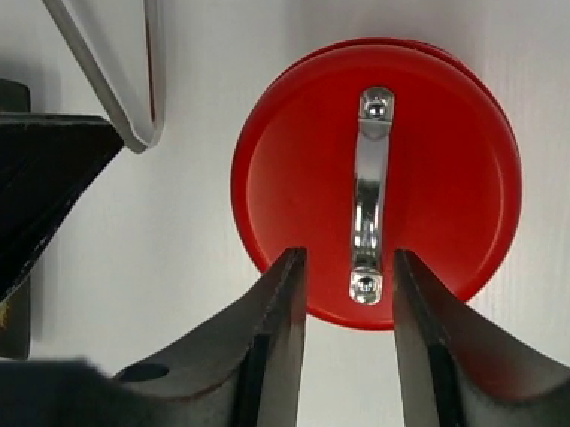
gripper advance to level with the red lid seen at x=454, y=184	1.9 inches
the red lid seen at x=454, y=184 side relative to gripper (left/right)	Right
